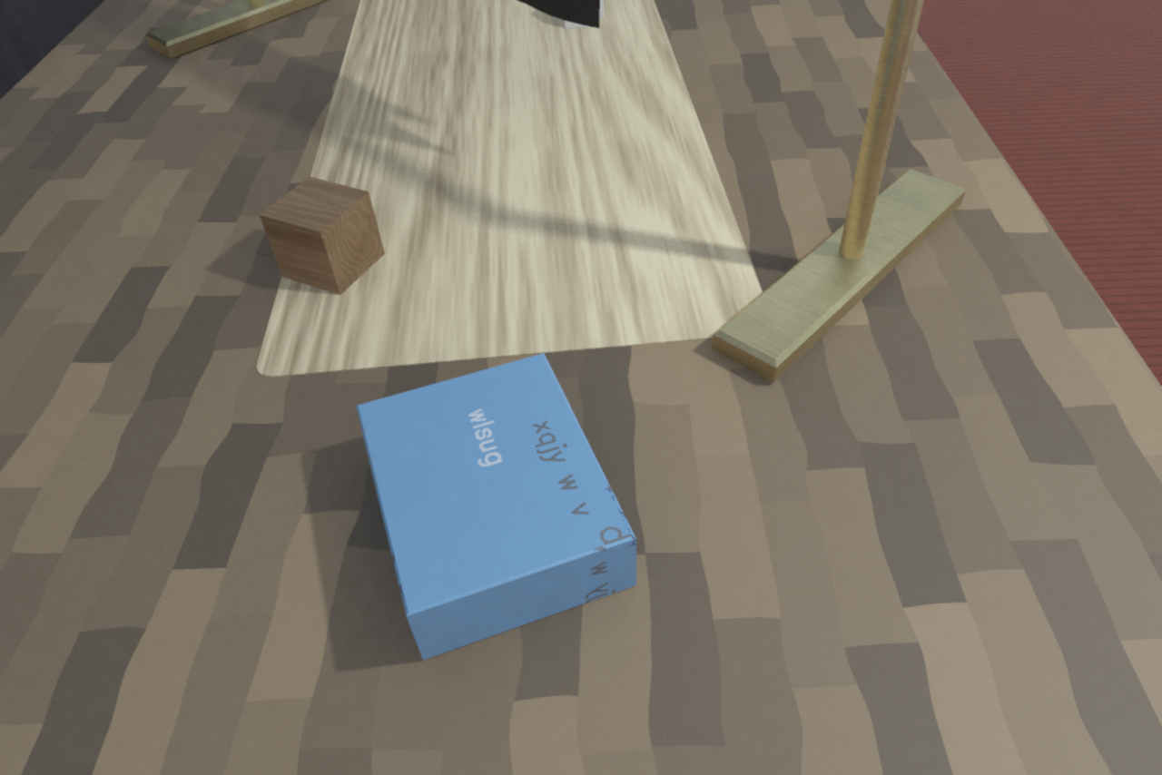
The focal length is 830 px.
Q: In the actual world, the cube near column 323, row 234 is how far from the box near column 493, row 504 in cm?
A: 16.4 centimetres.
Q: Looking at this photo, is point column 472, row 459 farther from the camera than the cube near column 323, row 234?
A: No.
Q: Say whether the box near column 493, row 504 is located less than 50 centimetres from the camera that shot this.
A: Yes.
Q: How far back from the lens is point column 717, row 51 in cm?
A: 54.2 centimetres.
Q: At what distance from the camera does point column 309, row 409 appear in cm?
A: 32.9 centimetres.
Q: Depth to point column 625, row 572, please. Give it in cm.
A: 25.8 centimetres.
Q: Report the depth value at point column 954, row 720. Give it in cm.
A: 23.2 centimetres.
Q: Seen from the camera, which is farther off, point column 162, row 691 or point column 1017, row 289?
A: Point column 1017, row 289.
